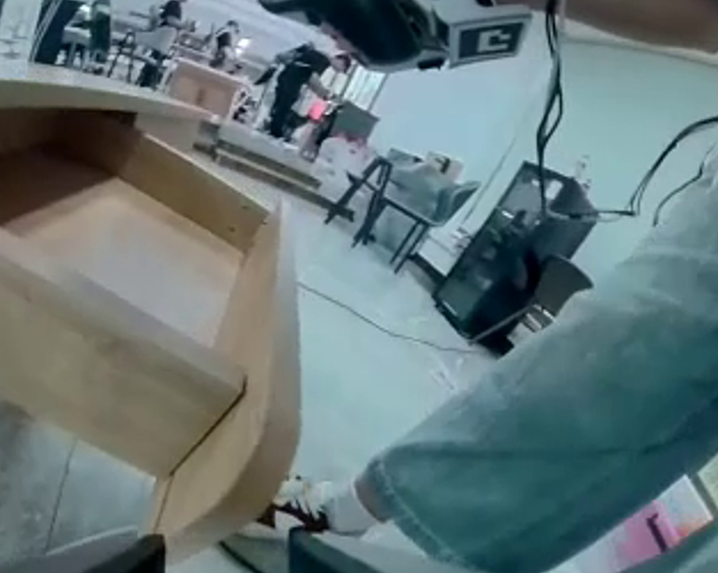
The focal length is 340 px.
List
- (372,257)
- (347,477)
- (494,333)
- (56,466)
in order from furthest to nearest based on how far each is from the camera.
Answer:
(372,257), (494,333), (347,477), (56,466)

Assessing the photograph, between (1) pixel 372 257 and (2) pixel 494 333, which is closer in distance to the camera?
(2) pixel 494 333

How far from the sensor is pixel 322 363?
97.8cm

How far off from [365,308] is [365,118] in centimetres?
331.6

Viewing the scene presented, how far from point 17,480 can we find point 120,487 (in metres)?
0.149

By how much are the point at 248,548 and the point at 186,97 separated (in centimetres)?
358.5

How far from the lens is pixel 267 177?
3397 mm

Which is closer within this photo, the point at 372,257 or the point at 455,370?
the point at 455,370

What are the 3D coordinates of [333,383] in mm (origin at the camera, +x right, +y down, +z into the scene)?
(-60, 261, 926)

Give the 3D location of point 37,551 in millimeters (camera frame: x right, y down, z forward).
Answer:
(-355, 306, 205)

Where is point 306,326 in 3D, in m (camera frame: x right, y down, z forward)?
(-0.165, 0.127, 1.118)

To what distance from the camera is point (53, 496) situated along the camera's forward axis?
0.888 ft

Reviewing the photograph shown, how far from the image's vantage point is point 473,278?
2.301 m

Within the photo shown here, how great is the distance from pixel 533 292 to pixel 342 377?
1.745 m

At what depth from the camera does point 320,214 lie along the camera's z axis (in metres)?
3.109

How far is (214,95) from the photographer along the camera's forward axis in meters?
2.946

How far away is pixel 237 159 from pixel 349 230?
128.9cm

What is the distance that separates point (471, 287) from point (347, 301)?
1060 mm

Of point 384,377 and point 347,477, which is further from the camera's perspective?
point 384,377

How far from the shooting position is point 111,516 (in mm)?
303

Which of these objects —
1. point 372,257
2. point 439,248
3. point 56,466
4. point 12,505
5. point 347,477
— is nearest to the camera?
point 12,505

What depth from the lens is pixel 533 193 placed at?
2.208m

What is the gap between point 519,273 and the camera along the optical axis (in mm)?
2210
